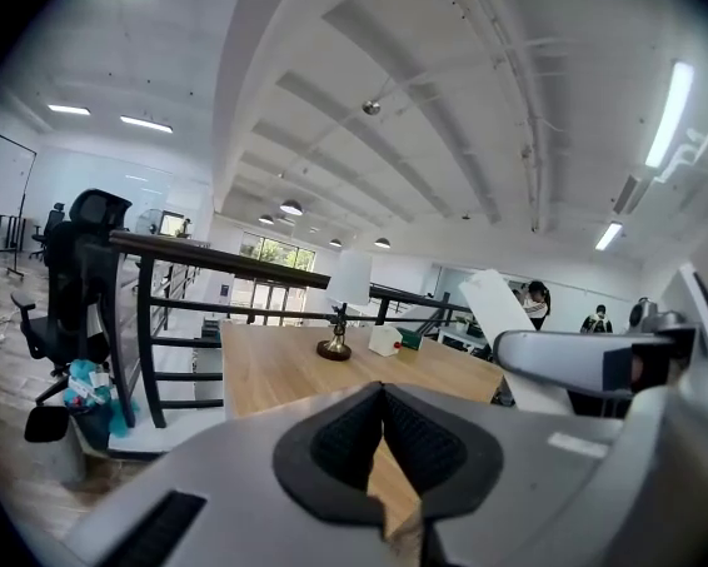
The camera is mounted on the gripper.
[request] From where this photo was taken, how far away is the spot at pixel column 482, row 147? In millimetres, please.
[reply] 3191 millimetres
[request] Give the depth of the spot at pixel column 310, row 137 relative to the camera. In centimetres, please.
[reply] 429.6 centimetres
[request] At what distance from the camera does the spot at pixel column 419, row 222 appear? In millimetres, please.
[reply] 7354 millimetres
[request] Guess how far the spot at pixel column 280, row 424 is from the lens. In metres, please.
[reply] 0.065 metres
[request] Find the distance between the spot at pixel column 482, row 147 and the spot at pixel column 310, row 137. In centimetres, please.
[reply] 424.4 centimetres
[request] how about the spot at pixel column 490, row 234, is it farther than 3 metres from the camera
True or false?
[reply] true
